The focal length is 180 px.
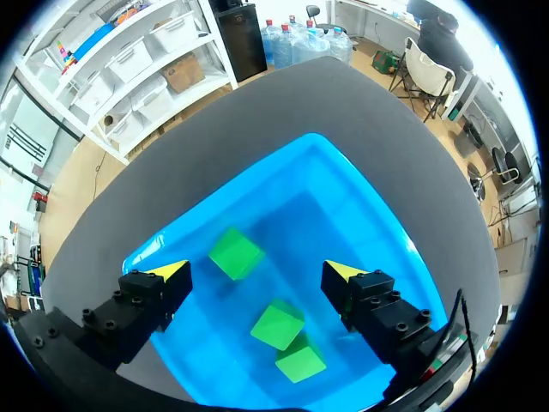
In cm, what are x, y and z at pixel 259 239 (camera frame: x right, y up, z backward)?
(-0.4, -3.5, -16.1)

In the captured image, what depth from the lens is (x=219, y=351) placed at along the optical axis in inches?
4.95

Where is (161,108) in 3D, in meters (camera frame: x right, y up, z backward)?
(-0.726, 0.655, -1.022)

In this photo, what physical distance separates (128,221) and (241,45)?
55.70 inches

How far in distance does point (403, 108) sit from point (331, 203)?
218 millimetres

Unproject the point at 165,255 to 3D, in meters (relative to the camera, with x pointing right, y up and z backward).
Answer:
(-0.068, -0.038, -0.109)

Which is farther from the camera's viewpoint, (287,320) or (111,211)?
(111,211)

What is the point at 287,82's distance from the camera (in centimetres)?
23.3

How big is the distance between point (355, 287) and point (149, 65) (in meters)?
1.327

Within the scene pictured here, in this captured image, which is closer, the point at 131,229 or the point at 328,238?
the point at 328,238

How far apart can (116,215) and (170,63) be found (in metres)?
1.261

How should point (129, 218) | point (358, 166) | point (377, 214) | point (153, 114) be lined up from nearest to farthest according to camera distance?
1. point (377, 214)
2. point (358, 166)
3. point (129, 218)
4. point (153, 114)

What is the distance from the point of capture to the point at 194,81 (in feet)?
3.650

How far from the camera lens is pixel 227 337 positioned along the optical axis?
0.132m

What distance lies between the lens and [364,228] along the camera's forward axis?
0.113 meters

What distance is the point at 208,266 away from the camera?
0.520 ft

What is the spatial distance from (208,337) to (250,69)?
1.627 metres

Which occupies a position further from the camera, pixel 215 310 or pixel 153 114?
pixel 153 114

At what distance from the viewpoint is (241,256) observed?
124 millimetres

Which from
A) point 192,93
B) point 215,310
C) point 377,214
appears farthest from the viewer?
point 192,93

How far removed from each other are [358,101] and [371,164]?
105 millimetres

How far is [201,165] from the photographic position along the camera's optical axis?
0.203 meters

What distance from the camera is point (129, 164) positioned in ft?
0.756
